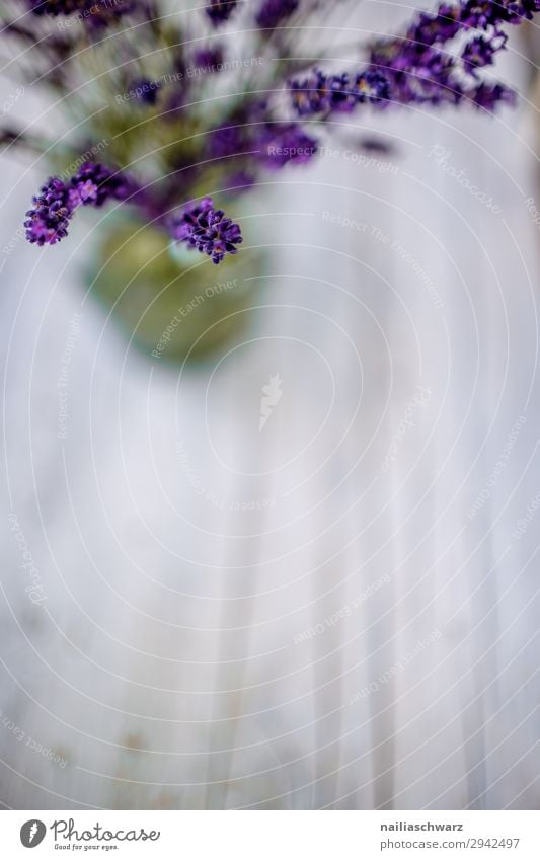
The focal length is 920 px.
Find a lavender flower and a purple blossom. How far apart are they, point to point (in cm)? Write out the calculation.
Lavender flower: at (207, 230), depth ≈ 36.3 cm
Purple blossom: at (69, 200), depth ≈ 36.9 cm
Gap in the image plane ≈ 5.7 cm
Depth gap = 36.9 - 36.3 = 0.6 cm
Distance = √(gap in the image plane² + depth gap²) = √(5.7² + 0.6²) = 5.7 cm
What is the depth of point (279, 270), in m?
0.370
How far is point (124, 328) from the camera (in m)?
0.368
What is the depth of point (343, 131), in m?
0.373
